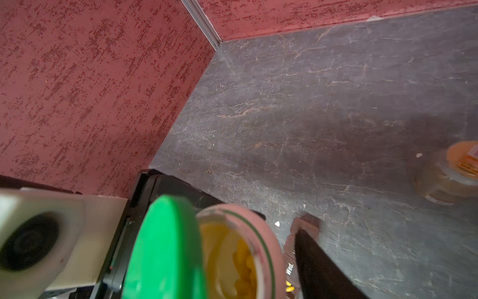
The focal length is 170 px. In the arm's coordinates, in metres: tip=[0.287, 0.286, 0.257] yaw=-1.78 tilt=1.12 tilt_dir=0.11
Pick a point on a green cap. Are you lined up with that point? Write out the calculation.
Green cap: pixel (165, 273)
Spot straight below the gripper: (234, 241)
Offset right in the image ~ 0.017 m, after correcting for the viewing angle (in raw pixels, the point is left of the landing spot)
Offset up in the image ~ -0.011 m
Image right, in the arm's axes = (cos(yaw), sin(yaw)) = (cos(-1.78), sin(-1.78)) = (-0.208, -0.978)
Image up, in the arm's axes = (-sin(yaw), cos(yaw)) = (0.978, -0.208)
Move = offset right * image right + offset up * image up = 0.017 * (-0.208, -0.978) + (-0.011) * (0.978, -0.208) = (-0.014, -0.014) m
Goal = tip + move = (0.287, 0.286) + (-0.014, -0.014) = (0.273, 0.272) m
Distance to move = sqrt((-0.014)**2 + (-0.014)**2) = 0.01980 m
Lined up (within 0.02 m)? 0.01980 < 0.02, so yes
